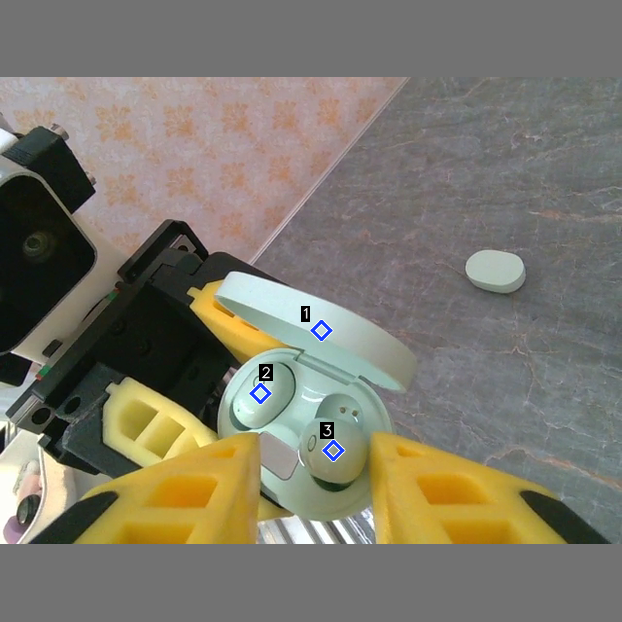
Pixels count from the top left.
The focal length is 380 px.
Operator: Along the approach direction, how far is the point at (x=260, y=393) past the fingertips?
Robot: 0.8in
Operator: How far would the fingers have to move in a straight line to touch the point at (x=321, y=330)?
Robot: 1.2in
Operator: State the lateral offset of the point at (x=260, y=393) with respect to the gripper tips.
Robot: left by 0.6in
